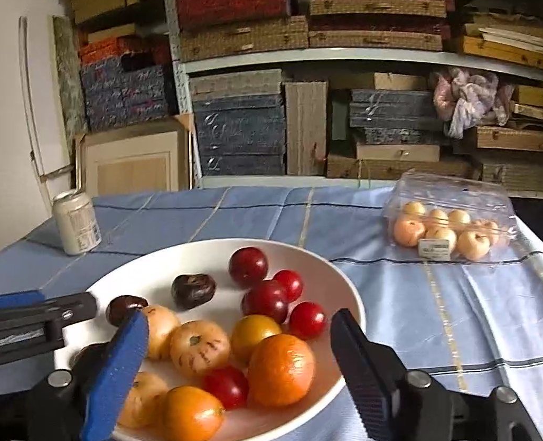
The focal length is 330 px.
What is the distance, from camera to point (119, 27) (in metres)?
1.301

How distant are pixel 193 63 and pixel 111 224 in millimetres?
962

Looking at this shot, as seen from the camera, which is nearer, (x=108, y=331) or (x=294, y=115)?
(x=108, y=331)

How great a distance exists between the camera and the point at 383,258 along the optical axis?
14.47 inches

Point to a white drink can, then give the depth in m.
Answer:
(78, 223), 0.406 m

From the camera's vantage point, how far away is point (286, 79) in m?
1.275

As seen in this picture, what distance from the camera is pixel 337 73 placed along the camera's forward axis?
1237 mm

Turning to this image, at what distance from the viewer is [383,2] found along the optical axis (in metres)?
0.954

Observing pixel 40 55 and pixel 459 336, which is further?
pixel 40 55

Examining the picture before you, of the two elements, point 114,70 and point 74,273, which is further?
point 114,70

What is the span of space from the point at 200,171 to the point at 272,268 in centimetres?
116.0

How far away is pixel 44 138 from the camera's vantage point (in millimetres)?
1232

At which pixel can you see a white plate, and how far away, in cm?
(323, 283), 29.3 cm

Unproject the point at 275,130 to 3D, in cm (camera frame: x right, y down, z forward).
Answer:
(2.0, -37.0, 129.9)

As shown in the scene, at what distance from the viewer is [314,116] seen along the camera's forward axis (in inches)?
49.67

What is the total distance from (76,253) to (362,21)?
48.20 inches

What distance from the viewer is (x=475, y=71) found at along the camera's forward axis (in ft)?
3.381

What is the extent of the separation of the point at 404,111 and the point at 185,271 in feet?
3.688

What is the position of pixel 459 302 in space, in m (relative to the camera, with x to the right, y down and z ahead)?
(0.192, 0.080, 0.280)
